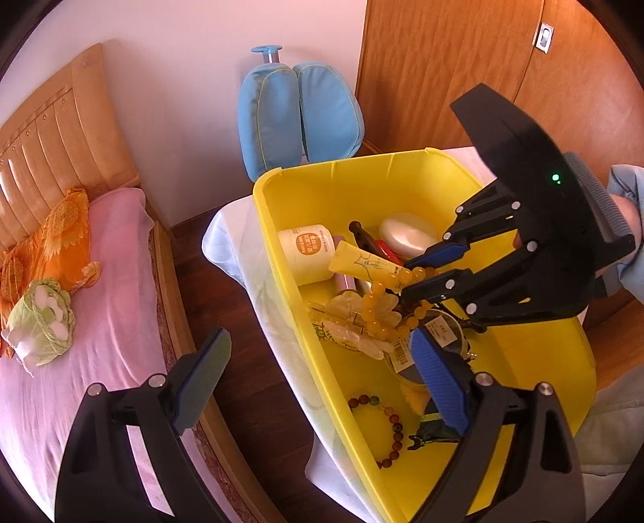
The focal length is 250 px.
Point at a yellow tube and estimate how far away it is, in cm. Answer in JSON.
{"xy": [349, 260], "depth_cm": 19.9}
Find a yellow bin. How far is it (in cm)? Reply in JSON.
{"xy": [428, 184], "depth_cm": 28.0}
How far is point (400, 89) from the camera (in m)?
0.794
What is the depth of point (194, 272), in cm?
106.9
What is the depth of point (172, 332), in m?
0.660
